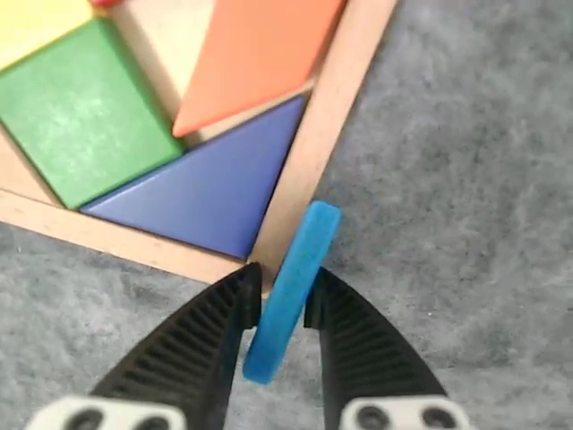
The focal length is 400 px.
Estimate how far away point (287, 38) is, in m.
0.09
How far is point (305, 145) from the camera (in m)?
0.10
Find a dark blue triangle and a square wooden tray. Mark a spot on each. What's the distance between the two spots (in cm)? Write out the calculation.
Dark blue triangle: at (206, 201), depth ≈ 11.1 cm
Square wooden tray: at (156, 27), depth ≈ 9.7 cm
Gap across the image ≈ 4.2 cm
Depth gap = 11.1 - 9.7 = 1.4 cm
Distance = √(gap across the image² + depth gap²) = √(4.2² + 1.4²) = 4.4 cm
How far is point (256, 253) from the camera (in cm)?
11.9
